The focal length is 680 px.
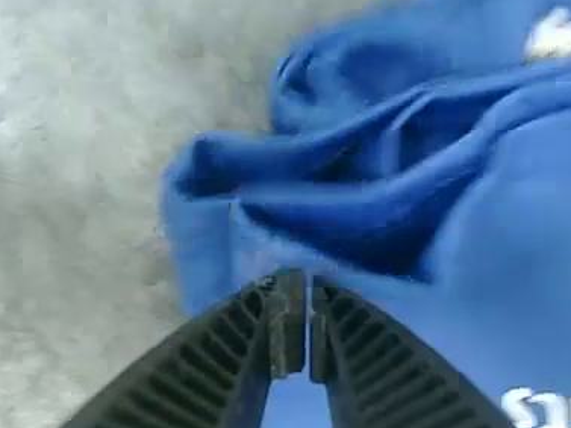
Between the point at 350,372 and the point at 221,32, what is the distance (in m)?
0.09

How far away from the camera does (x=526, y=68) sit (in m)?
0.14

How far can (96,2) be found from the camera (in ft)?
0.53

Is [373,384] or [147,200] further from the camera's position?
[147,200]

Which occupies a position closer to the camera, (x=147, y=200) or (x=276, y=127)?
(x=276, y=127)

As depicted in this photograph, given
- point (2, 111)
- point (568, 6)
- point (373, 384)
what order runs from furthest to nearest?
point (2, 111) > point (568, 6) > point (373, 384)

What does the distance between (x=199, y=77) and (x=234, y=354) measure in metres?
0.08

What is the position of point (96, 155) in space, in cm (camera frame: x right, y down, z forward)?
(-4.8, -1.5, 18.1)

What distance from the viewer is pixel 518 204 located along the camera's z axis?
0.15 m

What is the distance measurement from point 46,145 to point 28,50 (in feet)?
0.08

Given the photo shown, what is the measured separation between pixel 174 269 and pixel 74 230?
0.093ft

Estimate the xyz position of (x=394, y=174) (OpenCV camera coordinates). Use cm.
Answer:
(2.4, -0.9, 15.0)

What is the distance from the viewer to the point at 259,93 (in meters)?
0.17

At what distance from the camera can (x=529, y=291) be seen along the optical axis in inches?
6.07

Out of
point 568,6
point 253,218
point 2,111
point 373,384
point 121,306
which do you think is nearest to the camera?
point 373,384

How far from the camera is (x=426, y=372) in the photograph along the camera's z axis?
0.10 meters

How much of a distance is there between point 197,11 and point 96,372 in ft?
0.37

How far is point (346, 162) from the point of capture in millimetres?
155

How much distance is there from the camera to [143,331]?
0.20 meters

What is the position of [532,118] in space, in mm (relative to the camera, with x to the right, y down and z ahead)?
(53, -20, 141)

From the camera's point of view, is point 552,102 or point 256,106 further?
point 256,106

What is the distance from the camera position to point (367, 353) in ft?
0.36

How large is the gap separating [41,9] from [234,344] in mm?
98
